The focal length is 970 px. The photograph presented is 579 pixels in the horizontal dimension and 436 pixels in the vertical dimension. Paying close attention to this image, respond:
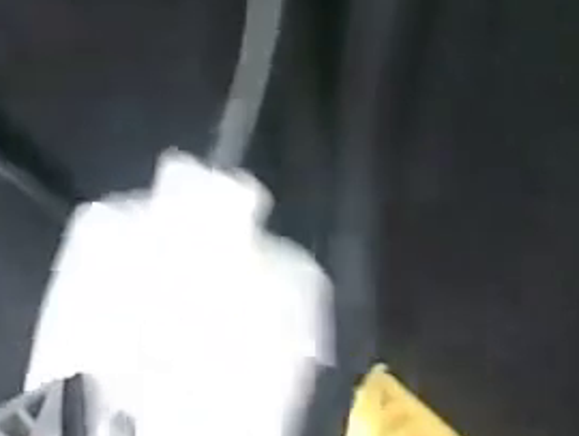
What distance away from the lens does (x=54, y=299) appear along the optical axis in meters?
0.115

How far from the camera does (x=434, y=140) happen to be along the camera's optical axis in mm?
128

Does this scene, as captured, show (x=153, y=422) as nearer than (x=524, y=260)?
Yes

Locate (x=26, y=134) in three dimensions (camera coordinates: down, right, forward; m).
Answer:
(-0.011, -0.033, 0.121)

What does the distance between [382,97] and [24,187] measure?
4.7 centimetres

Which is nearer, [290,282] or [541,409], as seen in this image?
[290,282]

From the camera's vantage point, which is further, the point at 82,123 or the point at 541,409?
the point at 541,409

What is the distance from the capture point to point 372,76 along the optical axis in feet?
0.408

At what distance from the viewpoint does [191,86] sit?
122mm

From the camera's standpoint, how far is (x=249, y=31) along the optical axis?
121 millimetres

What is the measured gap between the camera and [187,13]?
0.119 m

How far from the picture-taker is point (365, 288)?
13.4cm

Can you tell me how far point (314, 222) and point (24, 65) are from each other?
0.042 m

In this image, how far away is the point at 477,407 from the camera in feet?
0.464

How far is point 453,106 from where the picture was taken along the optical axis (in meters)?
0.127

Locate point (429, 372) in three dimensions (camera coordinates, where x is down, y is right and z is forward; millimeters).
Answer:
(21, 19, 139)

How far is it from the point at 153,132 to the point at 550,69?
49mm

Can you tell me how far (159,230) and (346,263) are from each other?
1.17 inches

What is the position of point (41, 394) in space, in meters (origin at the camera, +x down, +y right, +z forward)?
(0.021, -0.030, 0.114)

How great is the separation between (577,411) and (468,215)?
0.034m
